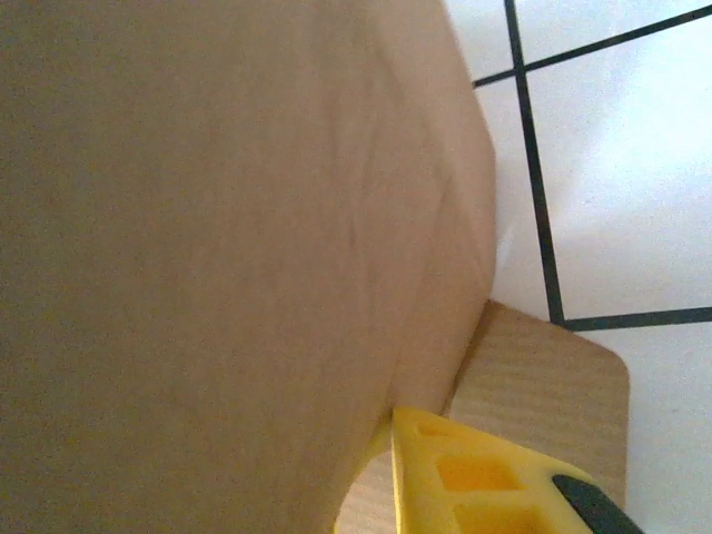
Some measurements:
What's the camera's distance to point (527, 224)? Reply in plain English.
Close to 0.146 m.

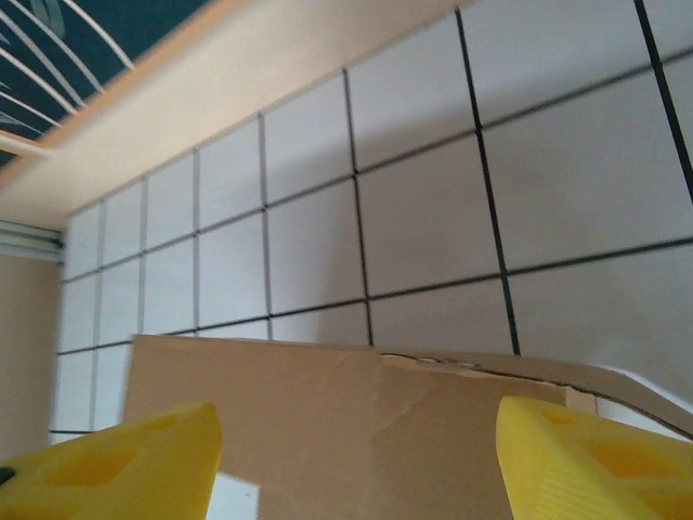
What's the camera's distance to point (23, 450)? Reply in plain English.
Close to 0.610 m.

